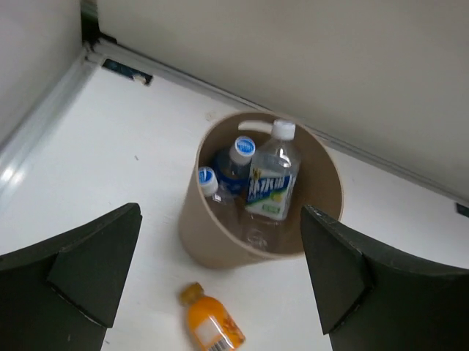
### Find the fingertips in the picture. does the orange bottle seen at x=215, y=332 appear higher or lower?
lower

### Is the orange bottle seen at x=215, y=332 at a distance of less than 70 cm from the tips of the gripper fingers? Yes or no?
yes

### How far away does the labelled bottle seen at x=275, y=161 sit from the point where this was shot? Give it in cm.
37.8 cm

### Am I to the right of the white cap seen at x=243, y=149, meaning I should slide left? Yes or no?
no

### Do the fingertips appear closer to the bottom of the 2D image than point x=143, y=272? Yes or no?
no

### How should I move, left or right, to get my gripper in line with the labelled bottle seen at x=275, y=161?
right

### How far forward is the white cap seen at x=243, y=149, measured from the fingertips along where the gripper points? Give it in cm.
19.0 cm

